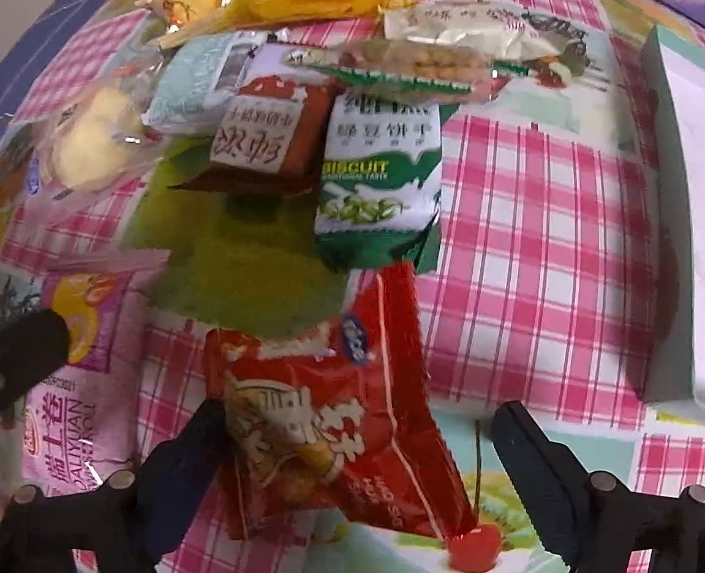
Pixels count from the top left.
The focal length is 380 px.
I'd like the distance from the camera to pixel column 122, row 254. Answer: Close to 0.130 m.
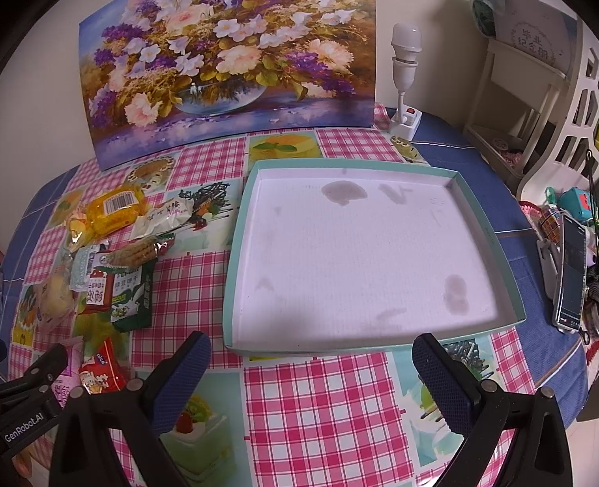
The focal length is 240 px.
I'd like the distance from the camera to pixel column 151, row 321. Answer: Close to 0.202 m.
